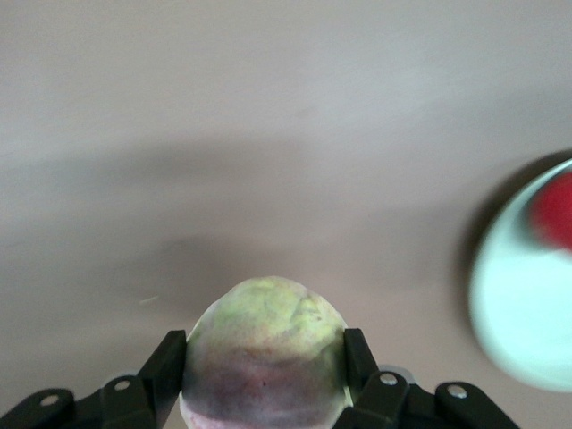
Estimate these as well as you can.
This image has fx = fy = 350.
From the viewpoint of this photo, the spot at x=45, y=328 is 11.9in away.
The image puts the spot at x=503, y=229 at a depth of 11.1in.
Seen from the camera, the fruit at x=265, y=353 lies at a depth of 5.2in.
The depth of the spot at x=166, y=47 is 10.1in.
